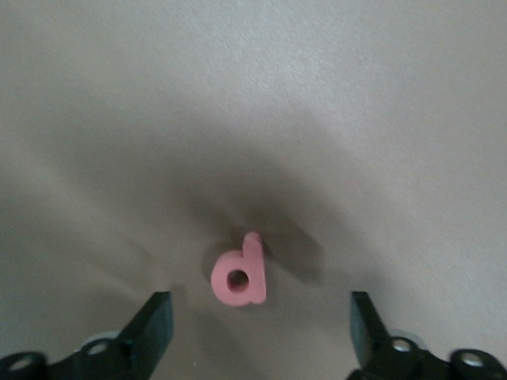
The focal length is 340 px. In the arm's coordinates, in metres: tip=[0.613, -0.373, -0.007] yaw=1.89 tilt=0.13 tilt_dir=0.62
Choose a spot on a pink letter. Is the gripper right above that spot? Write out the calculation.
Pink letter: at (243, 265)
Where the gripper would land: (261, 301)
Error right in the image ≈ -0.008 m
Error up in the image ≈ 0.021 m
Image right, in the arm's axes = (cos(yaw), sin(yaw)) = (cos(1.89), sin(1.89)) = (-0.314, 0.949)
Image up, in the arm's axes = (-sin(yaw), cos(yaw)) = (-0.949, -0.314)
Move = error right × image right + error up × image up = -0.008 × (-0.314, 0.949) + 0.021 × (-0.949, -0.314) = (-0.017, -0.014) m
Goal = tip + move = (0.613, -0.373) + (-0.017, -0.014) = (0.596, -0.387) m
Length of the move = √((-0.017)² + (-0.014)²) = 0.022 m
Lined up (within 0.02 m)? 0.022 ≥ 0.02, so no
